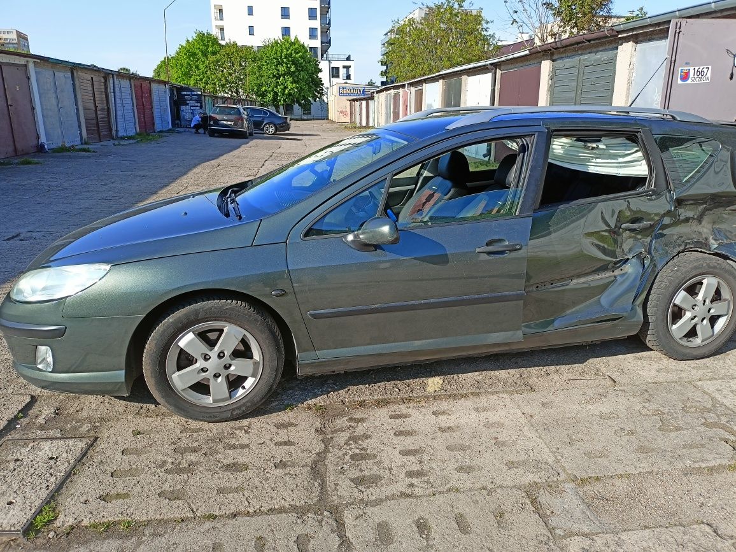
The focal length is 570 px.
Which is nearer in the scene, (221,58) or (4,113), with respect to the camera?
(4,113)

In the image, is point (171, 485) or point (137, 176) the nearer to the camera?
point (171, 485)

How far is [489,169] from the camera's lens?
4.36 meters

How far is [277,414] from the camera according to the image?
3301 millimetres

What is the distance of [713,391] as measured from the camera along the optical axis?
11.5 ft

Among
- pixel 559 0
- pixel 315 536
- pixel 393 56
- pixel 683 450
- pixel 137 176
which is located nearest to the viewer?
pixel 315 536

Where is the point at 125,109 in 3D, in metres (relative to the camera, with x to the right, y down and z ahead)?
(-12.06, -8.25, 28.52)

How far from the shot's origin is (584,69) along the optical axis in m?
11.8

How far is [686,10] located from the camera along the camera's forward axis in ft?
28.3

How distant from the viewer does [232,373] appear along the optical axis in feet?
10.3

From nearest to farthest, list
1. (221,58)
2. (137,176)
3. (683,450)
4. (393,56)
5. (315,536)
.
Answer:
(315,536)
(683,450)
(137,176)
(393,56)
(221,58)

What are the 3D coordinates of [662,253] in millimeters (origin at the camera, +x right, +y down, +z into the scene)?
(1890, -147, 3686)

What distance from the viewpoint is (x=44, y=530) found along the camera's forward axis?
240 cm

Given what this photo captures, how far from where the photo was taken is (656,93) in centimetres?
944

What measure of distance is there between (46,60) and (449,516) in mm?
21383

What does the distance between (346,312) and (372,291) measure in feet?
0.60

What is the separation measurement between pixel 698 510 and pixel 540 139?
2.10 meters

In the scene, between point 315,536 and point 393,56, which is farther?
point 393,56

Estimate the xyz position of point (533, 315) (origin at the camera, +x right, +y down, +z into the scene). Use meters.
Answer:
(0.99, 0.24, 3.44)

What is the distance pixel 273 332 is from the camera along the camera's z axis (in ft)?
10.2

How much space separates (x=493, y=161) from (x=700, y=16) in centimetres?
678

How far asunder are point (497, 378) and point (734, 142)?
7.35 ft

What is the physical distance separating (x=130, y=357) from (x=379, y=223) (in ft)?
4.97
